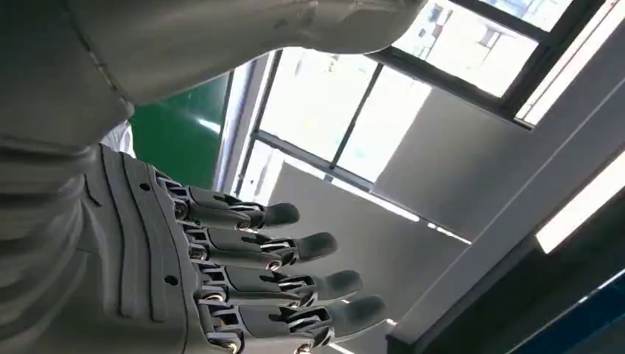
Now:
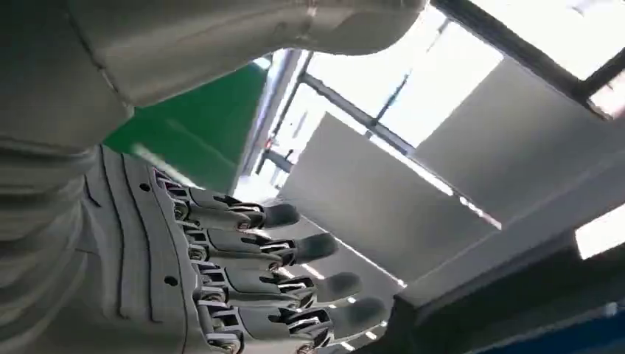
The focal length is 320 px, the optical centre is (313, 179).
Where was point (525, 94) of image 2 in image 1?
[460, 117]
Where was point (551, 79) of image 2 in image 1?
[478, 102]
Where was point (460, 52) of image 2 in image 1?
[396, 91]
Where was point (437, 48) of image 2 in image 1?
[375, 90]
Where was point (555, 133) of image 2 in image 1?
[494, 148]
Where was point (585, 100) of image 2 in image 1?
[511, 116]
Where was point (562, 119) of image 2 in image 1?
[496, 134]
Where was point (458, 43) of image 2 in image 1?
[393, 83]
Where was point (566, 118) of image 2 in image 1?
[499, 133]
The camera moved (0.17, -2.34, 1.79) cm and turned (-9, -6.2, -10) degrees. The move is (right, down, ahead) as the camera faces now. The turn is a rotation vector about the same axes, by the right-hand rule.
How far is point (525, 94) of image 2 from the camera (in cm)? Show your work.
Match in image 1: (460, 117)
Lens distortion: small
Without the rotation = (460, 117) rotated by (9, 6.2, 10) degrees = (525, 90)
Shift in y = 90 - 94 = -4 px, too small to triangulate
Depth by eye: about 303.0 cm
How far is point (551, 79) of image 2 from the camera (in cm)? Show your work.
Match in image 1: (478, 102)
Lens distortion: small
Without the rotation = (478, 102) rotated by (9, 6.2, 10) degrees = (551, 76)
Shift in y = 76 - 79 = -3 px, too small to triangulate
Depth by eye: about 289.3 cm
